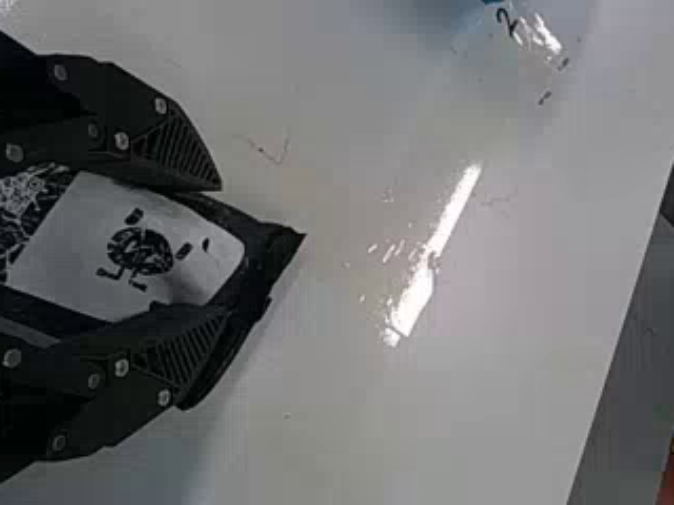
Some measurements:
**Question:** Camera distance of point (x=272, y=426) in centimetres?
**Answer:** Close to 20.2 centimeters.

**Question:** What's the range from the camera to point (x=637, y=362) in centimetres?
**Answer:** I'd say 135.3 centimeters.

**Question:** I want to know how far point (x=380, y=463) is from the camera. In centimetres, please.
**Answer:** Around 21.9 centimeters.

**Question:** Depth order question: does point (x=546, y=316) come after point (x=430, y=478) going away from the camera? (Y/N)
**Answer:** Y

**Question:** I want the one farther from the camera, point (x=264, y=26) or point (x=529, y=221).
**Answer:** Point (x=529, y=221) is deeper.

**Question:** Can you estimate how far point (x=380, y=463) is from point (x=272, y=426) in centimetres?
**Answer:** Estimated: 5.8 centimeters.

